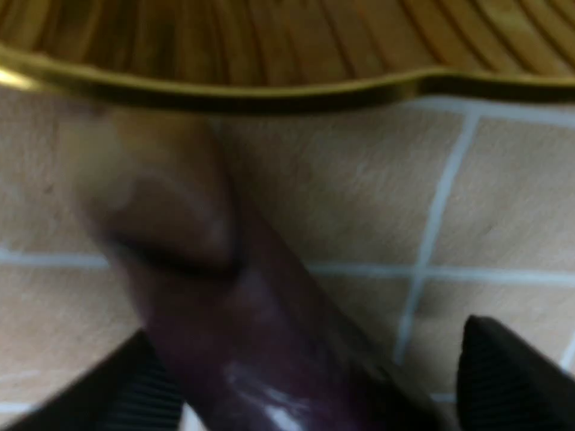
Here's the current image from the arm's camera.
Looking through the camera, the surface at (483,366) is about 102 mm away.
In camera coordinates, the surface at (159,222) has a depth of 73 mm.
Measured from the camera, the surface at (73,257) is 98 mm away.
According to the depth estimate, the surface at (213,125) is 89 mm from the camera.
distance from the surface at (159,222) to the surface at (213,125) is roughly 23 mm
